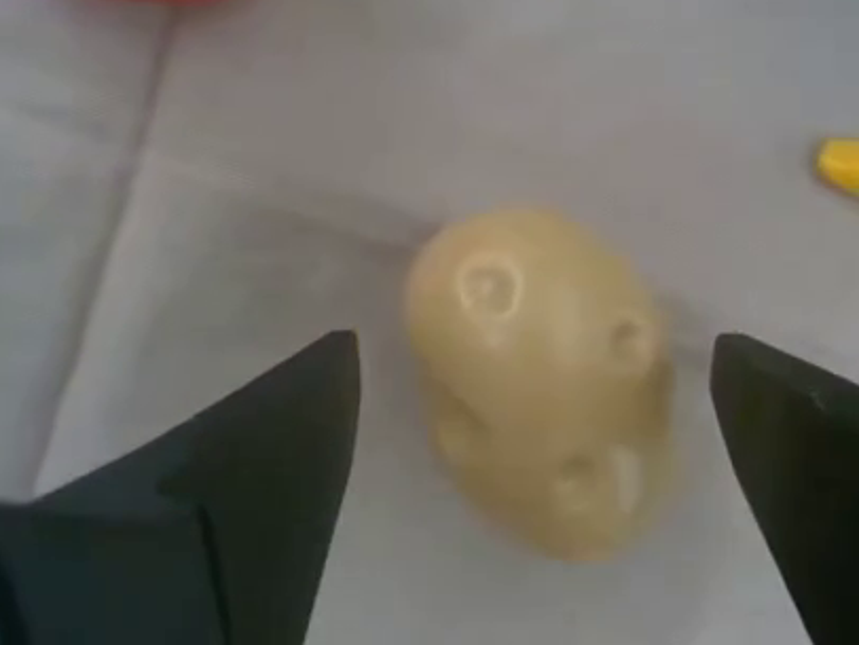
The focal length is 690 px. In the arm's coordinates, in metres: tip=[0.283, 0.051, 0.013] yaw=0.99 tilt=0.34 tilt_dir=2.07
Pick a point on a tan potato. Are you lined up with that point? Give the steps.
Tan potato: pixel (534, 324)
Spot straight below the gripper: (526, 381)
Error right in the picture ~ 0.000 m
Error up in the picture ~ 0.009 m
Picture right, in the arm's axes = (cos(yaw), sin(yaw)) = (cos(0.99), sin(0.99)) = (0.549, 0.836)
Picture up, in the arm's axes = (-sin(yaw), cos(yaw)) = (-0.836, 0.549)
Move = error right * picture right + error up * picture up = 0.000 * (0.549, 0.836) + 0.009 * (-0.836, 0.549) = (-0.008, 0.005) m
Goal = tip + move = (0.283, 0.051) + (-0.008, 0.005) = (0.275, 0.056) m
Length of the move = sqrt((-0.008)**2 + 0.005**2) = 0.009 m
Lined up (within 0.02 m)? 0.009 < 0.02, so yes
